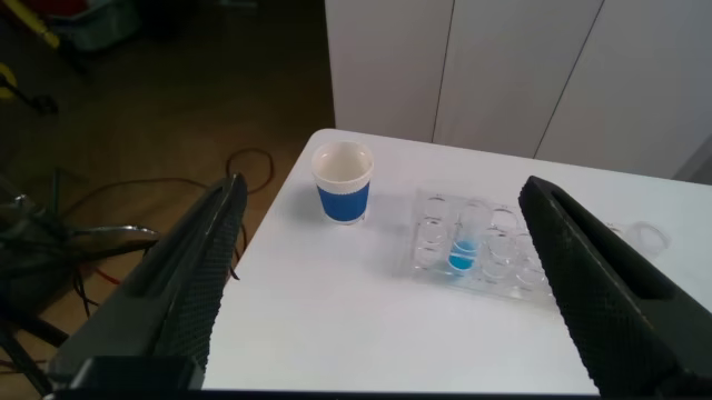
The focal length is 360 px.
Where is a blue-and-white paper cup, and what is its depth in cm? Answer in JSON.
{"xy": [342, 160], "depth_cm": 45.7}
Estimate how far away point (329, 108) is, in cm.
199.8
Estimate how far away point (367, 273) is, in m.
0.44
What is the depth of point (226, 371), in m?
0.37
